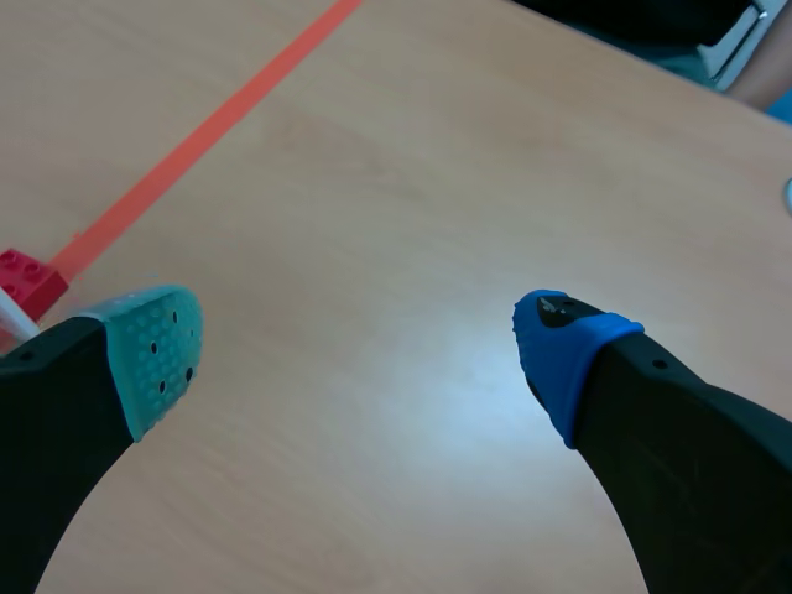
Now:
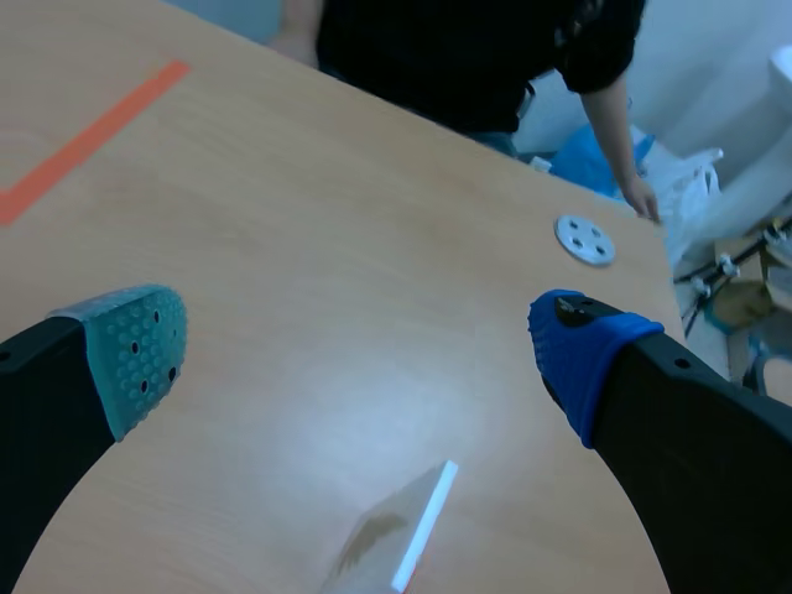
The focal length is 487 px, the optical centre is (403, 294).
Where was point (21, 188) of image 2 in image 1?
[204, 129]
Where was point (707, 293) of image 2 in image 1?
out of view
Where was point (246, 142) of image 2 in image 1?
[416, 80]
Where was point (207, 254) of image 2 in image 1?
[369, 202]
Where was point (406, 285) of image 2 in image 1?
[584, 250]
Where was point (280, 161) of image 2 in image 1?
[450, 101]
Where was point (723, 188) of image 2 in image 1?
out of view
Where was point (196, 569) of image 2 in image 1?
[339, 532]
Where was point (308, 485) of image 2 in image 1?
[457, 466]
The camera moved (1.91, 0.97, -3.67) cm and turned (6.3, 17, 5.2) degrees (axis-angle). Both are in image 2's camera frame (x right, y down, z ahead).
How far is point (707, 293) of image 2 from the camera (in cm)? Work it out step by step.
Match in image 1: out of view, so can't triangulate
Depth by eye: about 179.7 cm
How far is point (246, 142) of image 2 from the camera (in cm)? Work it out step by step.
Match in image 1: (416, 80)
Lens distortion: small
With the camera's turn undone = (416, 80) rotated by (-6.3, -17, -5.2) degrees = (253, 140)
Disparity in x = 253 - 246 = 7 px, too small to triangulate
Depth by eye: about 45.2 cm
